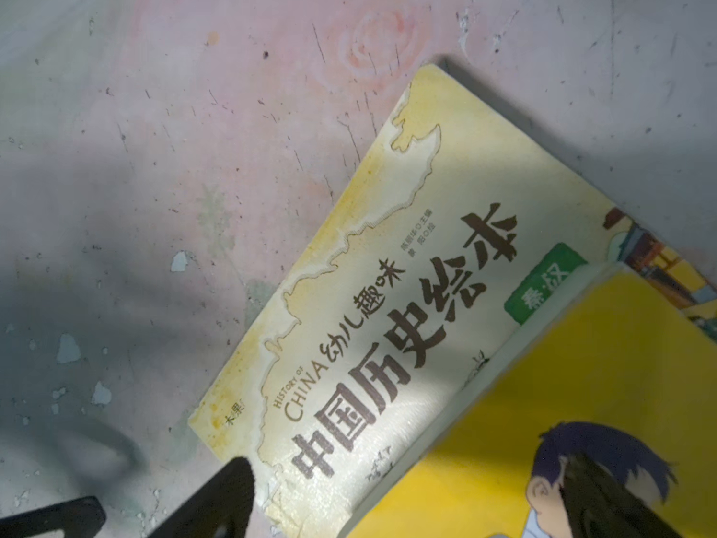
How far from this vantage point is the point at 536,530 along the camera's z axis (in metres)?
0.10

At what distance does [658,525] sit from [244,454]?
0.17 m

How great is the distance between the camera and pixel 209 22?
17.8 centimetres

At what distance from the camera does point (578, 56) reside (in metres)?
0.11

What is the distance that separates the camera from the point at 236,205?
172 mm

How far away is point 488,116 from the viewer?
0.386ft

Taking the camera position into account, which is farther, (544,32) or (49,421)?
(49,421)

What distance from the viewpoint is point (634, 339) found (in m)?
0.08

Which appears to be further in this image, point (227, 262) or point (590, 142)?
point (227, 262)

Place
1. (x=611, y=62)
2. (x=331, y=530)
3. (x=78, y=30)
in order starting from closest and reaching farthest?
(x=611, y=62), (x=331, y=530), (x=78, y=30)

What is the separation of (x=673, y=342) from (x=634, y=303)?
0.01m

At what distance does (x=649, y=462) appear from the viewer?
0.08 meters

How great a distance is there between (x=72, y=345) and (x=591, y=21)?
0.30 metres

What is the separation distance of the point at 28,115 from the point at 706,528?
0.37m

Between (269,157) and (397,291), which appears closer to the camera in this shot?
(397,291)

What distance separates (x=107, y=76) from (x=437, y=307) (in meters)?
0.22

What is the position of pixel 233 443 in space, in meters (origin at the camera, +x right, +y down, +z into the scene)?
(-0.063, 0.084, 0.172)

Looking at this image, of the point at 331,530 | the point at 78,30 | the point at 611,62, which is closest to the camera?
the point at 611,62

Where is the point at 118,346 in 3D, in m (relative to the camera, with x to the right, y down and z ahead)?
(-0.135, 0.042, 0.204)

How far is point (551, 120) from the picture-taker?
117 millimetres

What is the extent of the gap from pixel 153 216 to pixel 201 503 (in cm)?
15.6

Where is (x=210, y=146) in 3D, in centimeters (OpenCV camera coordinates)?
(-7.3, -5.7, 17.8)

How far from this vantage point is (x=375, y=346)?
140mm
